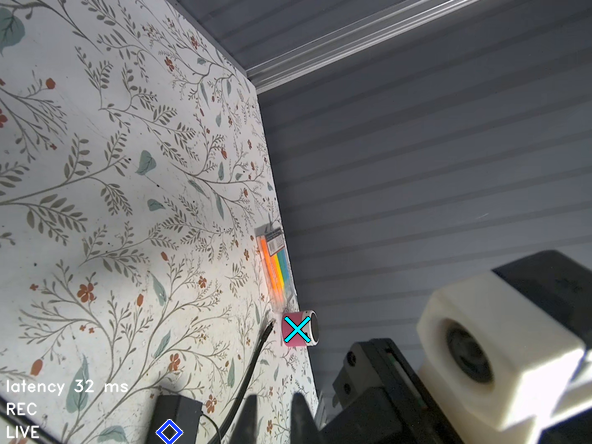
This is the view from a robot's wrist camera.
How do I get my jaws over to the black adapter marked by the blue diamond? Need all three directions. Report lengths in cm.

8.2 to the left, then 13.5 down, then 7.9 forward

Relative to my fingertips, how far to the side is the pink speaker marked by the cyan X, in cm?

4.7 to the right

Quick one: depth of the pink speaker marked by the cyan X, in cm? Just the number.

52.1

